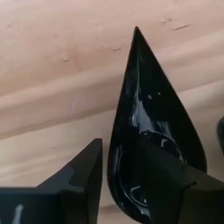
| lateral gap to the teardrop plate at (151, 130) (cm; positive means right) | 1.2 |
